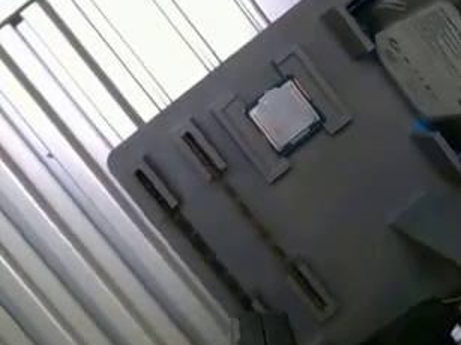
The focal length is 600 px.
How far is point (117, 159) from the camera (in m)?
0.365
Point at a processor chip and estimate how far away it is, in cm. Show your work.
Position in the image: (284, 116)
Edge pixels: (267, 91), (301, 140)
Size in pixels = √((301 - 267)² + (140 - 91)²) = 60 px
Real size ≈ 3.6 cm
Distance = focal length · real size / size in pixels = 600 · 3.6 / 60 = 36.0 cm
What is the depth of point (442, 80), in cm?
29.8
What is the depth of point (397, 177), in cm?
37.0
